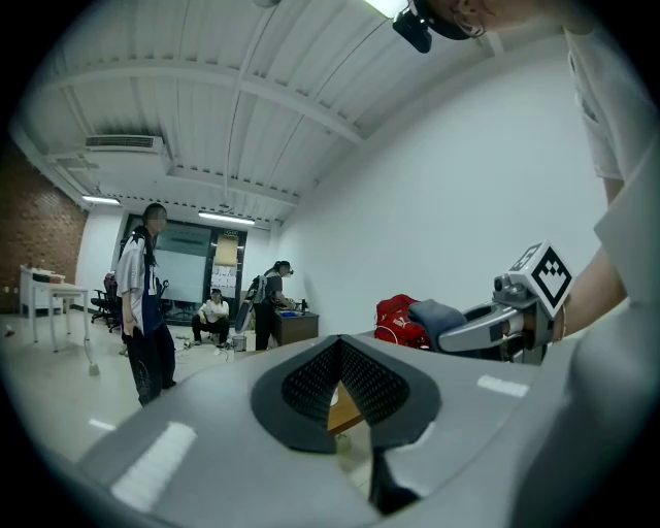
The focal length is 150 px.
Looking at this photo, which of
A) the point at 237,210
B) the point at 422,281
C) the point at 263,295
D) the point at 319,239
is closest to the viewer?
the point at 422,281

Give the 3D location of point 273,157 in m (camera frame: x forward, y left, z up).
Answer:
(1.981, 0.887, 1.555)

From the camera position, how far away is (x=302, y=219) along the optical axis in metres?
2.719

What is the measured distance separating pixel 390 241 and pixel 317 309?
1.290m

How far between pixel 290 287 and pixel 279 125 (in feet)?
8.256

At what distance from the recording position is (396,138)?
1.207 metres

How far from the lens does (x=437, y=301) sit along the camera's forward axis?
0.859m

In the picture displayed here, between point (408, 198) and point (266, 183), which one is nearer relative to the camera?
point (408, 198)

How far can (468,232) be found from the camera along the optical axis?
29.21 inches

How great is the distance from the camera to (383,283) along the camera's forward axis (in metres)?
1.226

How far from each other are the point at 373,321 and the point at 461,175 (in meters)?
1.269

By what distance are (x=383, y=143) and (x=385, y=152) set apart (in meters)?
0.134

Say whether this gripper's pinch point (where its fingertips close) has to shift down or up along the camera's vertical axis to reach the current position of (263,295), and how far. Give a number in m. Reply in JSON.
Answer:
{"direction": "down", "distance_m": 0.381}

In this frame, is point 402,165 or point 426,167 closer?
point 426,167

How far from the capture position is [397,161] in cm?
119.4

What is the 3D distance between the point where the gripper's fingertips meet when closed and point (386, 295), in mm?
1177

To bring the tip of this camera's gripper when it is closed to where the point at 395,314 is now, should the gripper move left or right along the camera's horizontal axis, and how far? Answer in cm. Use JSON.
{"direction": "right", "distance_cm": 34.5}

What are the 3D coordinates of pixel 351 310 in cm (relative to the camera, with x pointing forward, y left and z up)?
(147.9, -17.3, -48.4)

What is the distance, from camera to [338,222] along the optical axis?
5.953ft

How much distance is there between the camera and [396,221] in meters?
1.182

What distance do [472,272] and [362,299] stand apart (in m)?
0.902

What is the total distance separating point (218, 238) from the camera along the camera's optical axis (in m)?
3.583

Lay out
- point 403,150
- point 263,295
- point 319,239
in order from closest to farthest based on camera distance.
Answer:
point 403,150 < point 263,295 < point 319,239

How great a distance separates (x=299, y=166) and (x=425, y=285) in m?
2.374

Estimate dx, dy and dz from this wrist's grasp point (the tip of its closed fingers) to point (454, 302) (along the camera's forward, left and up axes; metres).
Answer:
(0.665, -0.710, -0.192)

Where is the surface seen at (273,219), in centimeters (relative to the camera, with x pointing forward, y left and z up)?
(398.6, 161.4, 115.2)

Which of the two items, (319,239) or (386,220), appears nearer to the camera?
(386,220)
